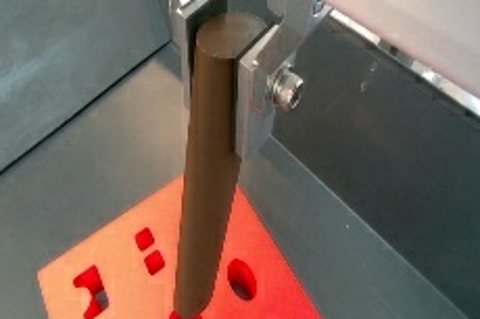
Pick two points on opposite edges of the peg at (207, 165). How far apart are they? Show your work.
Real span ≈ 2.4 cm
Edges: (186, 162), (238, 171)
Apparent span = √((238 − 186)² + (171 − 162)²) = 53 px
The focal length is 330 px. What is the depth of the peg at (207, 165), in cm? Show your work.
Distance = focal length × real span ÷ apparent span = 330 × 2.4 ÷ 53 = 14.9 cm
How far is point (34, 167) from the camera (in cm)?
45.9
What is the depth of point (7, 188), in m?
0.44
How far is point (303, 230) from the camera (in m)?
0.42
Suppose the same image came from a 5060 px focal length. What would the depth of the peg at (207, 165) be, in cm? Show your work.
Distance = focal length × real span ÷ apparent span = 5060 × 2.4 ÷ 53 = 229.1 cm
